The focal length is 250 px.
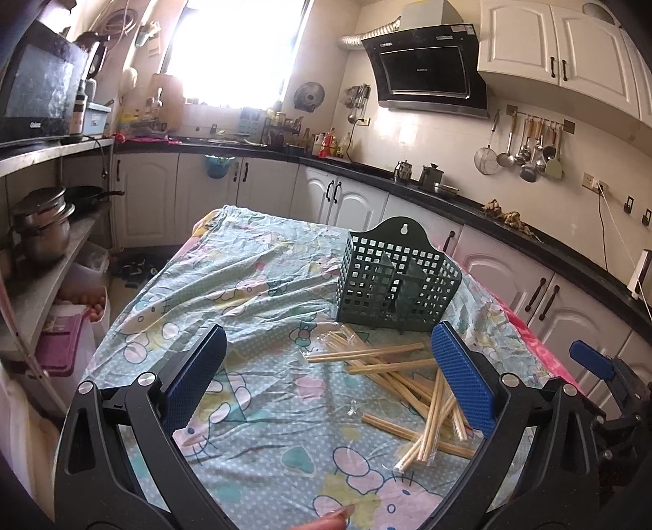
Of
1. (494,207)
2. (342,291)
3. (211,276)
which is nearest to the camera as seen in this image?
(342,291)

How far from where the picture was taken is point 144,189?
113.7cm

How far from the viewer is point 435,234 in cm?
92.5

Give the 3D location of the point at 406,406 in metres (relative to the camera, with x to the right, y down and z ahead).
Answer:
(0.093, 0.168, 0.243)

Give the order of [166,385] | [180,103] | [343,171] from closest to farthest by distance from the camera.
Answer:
[166,385] < [343,171] < [180,103]

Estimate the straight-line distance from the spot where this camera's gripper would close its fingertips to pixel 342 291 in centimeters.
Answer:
21.9

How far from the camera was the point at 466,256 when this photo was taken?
823 mm

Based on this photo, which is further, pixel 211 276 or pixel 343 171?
pixel 343 171

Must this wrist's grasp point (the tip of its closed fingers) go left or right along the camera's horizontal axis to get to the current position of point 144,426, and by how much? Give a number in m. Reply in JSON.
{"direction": "left", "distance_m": 0.046}

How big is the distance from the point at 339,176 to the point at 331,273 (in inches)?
39.26

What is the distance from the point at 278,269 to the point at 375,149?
1.687 m

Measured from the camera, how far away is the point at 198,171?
1291 mm

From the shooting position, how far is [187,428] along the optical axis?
0.160m

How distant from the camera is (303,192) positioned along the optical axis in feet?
5.425

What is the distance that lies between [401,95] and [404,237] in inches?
62.74

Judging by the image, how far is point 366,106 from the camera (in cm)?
184.7

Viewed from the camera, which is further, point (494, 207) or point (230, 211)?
point (494, 207)

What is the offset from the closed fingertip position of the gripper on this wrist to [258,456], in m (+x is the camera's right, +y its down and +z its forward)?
(-0.057, 0.133, 0.030)

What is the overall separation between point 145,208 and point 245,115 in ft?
3.699

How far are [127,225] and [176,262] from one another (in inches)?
47.50

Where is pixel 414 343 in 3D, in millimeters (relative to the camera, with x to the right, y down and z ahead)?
(128, 121, 335)

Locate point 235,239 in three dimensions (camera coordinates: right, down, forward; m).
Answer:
(-0.209, -0.048, 0.558)

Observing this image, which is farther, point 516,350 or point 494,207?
point 494,207

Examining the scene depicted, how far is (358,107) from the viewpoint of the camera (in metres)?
1.912

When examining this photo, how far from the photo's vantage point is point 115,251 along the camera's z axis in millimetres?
1092

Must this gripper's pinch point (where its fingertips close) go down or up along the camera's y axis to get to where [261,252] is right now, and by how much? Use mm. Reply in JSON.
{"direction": "up", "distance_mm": 51}

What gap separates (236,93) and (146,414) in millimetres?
2254
